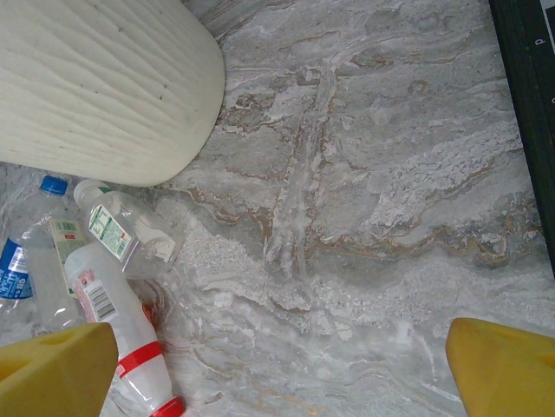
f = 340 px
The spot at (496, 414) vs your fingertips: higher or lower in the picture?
lower
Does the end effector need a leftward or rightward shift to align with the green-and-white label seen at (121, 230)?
left
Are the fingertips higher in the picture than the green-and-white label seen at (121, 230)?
no
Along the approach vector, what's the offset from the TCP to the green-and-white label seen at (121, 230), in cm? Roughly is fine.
23 centimetres
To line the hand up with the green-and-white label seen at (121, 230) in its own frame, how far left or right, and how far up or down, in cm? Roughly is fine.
left 16 centimetres, down 9 centimetres
